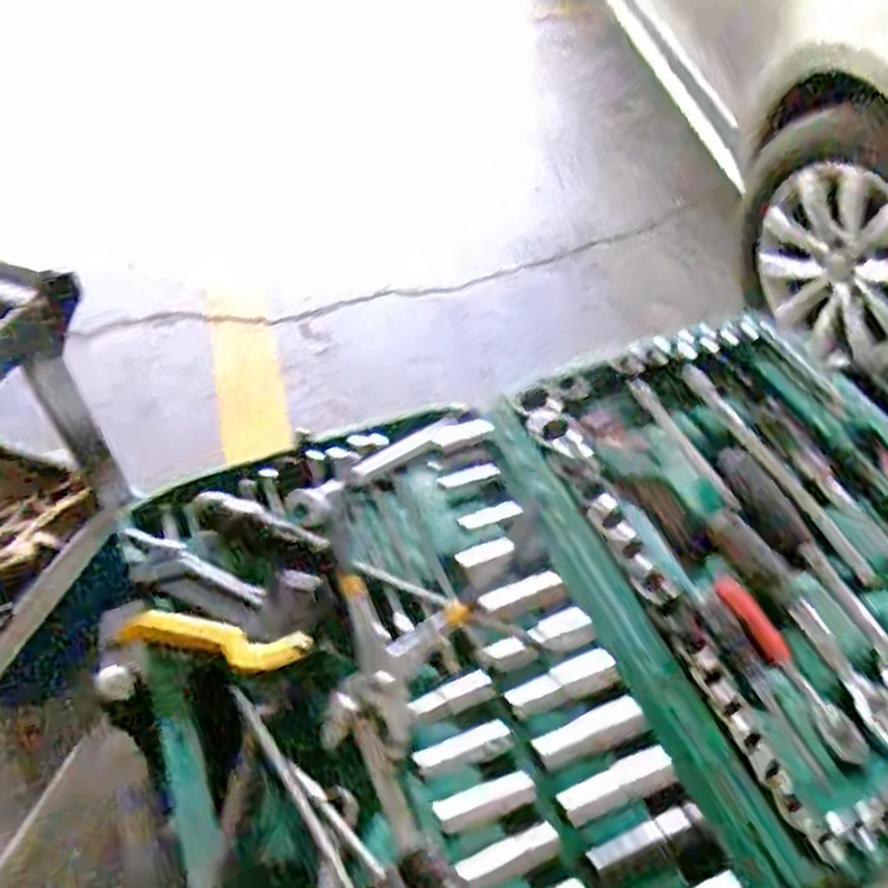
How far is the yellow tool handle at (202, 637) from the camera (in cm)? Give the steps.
Endpoints: (120, 628), (304, 657)
Physical span ≈ 13.0 cm
Apparent span = √((304 − 120)² + (657 − 628)²) = 186 px
Focal length ≈ 820 px
Distance = focal length × physical span / apparent span = 820 × 13.0 / 186 = 57.3 cm
